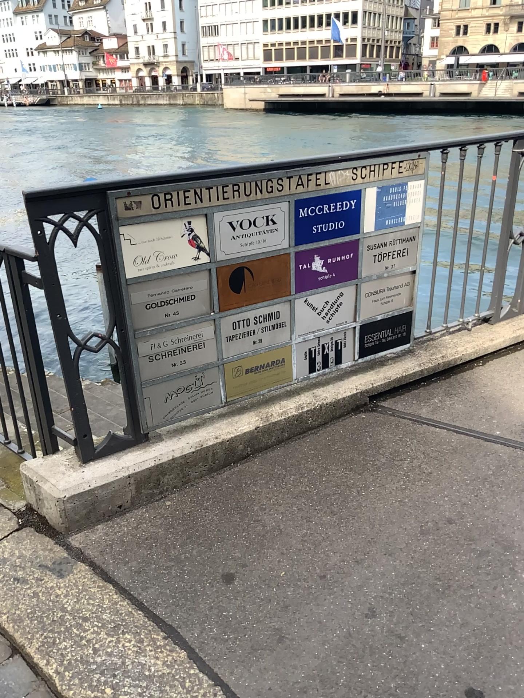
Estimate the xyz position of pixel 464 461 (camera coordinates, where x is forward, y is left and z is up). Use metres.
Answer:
(2.32, -0.81, -0.48)

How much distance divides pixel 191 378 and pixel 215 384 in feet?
0.38

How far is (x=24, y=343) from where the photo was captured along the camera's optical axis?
2.16 metres

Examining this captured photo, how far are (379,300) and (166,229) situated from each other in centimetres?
112

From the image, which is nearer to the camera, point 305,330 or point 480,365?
point 305,330

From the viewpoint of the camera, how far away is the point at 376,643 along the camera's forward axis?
1.63 meters

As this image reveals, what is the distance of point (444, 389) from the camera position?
283 centimetres

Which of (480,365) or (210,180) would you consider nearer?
(210,180)

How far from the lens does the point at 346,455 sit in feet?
7.91

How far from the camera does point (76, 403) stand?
2.06 metres

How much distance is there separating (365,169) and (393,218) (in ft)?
0.90

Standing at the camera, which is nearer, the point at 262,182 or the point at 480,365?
the point at 262,182

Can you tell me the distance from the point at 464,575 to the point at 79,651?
3.87 feet

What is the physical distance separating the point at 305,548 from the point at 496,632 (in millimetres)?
624

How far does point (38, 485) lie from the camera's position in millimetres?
2139

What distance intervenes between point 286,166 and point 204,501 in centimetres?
132

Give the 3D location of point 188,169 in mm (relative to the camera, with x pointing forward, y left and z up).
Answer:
(2051, 256, 610)

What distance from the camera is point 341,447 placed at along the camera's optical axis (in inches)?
96.9

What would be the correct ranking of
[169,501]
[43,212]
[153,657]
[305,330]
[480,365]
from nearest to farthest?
[153,657]
[43,212]
[169,501]
[305,330]
[480,365]

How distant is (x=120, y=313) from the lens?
81.2 inches

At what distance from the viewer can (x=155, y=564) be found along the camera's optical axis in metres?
1.94

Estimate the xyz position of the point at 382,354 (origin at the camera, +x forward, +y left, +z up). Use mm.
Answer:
(2820, -590, -64)

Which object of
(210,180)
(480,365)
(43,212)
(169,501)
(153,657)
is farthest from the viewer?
(480,365)
